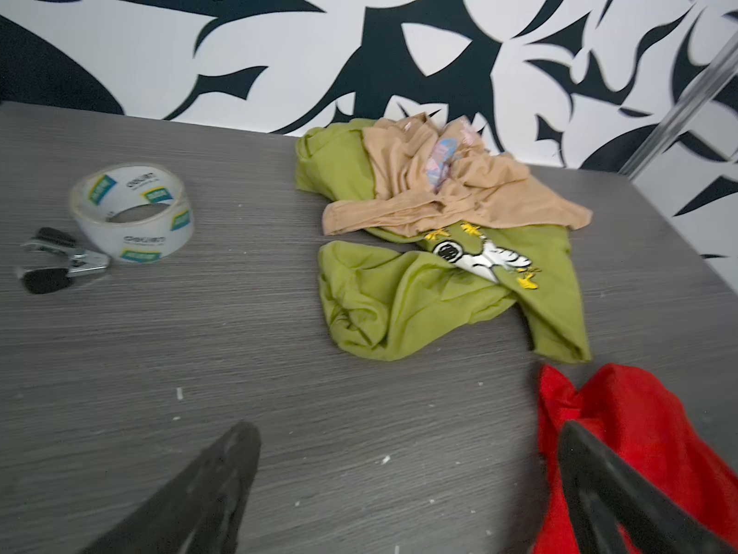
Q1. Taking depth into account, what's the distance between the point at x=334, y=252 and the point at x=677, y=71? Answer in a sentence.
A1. I'd say 78.5cm.

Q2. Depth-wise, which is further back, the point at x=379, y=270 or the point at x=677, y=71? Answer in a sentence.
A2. The point at x=677, y=71 is farther.

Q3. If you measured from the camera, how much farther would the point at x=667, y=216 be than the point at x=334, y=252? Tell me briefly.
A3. 31.2cm.

